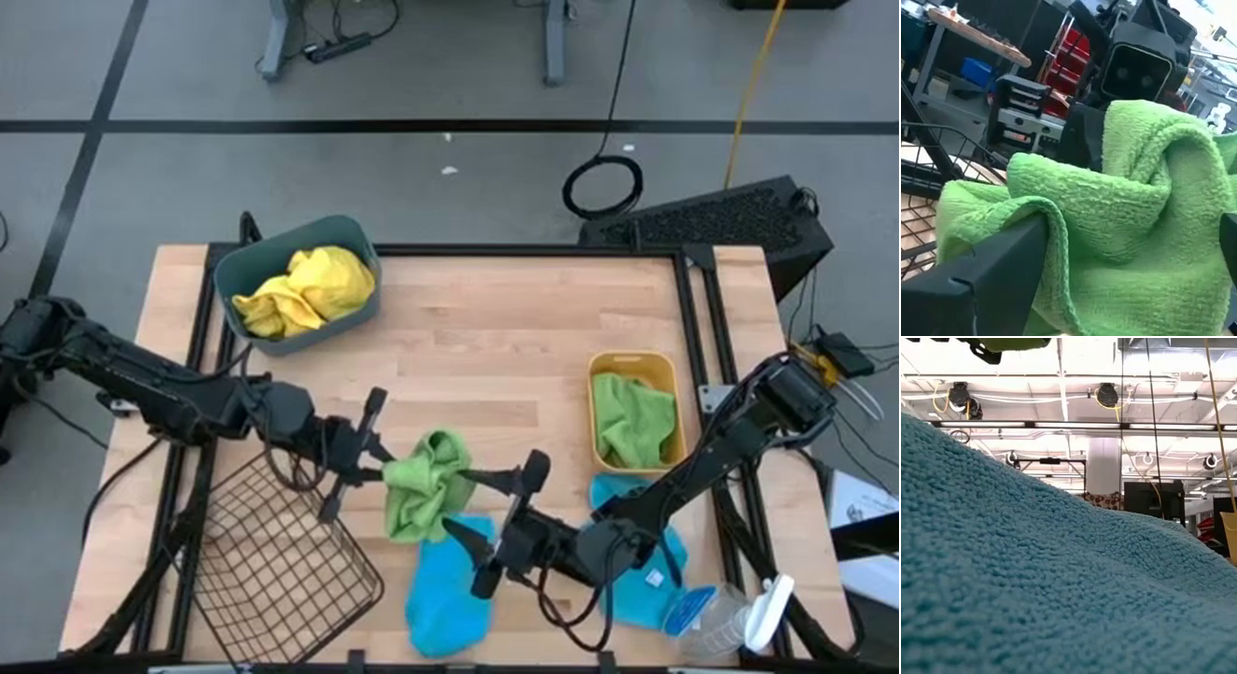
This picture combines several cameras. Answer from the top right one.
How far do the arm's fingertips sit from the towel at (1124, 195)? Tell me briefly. The towel at (1124, 195) is located 1.3 centimetres from the end effector's fingertips.
